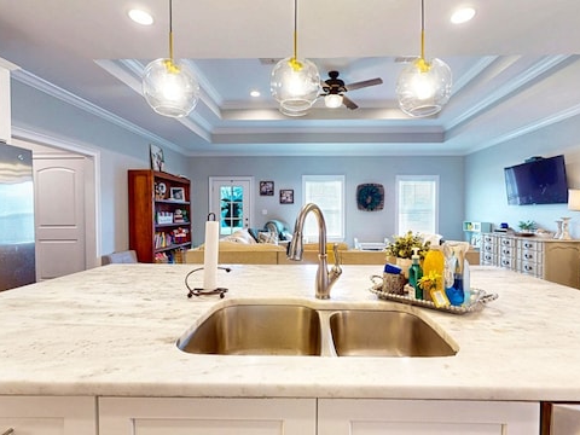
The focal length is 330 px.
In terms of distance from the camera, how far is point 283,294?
136cm

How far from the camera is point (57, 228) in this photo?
13.6 feet

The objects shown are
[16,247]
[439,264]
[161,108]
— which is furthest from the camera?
[16,247]

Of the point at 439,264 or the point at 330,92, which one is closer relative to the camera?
the point at 439,264

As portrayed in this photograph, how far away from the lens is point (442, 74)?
179 cm

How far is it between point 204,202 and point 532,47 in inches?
245

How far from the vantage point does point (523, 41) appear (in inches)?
91.9

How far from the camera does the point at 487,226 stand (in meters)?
5.79

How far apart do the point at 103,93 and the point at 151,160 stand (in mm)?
1936

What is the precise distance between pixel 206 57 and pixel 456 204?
6132mm

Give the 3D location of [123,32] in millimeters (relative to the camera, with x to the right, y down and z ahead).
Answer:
(-1160, -1303, 2352)

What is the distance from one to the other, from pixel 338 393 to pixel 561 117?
5.20m

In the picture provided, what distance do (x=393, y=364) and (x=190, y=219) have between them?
6.50m

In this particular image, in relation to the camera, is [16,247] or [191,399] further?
[16,247]

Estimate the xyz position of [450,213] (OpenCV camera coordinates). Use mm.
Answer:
(3512, -95, 6965)

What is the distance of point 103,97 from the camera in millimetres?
3667

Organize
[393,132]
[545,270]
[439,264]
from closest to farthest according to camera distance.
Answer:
[439,264] < [545,270] < [393,132]

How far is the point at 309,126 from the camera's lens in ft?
19.3

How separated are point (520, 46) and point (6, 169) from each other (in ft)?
12.4

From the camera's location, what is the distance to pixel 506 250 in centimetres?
460

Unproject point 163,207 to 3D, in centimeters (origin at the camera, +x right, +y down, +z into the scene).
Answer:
(-218, -18, 579)

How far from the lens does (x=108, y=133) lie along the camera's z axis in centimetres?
432

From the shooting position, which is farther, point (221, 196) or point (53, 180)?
point (221, 196)
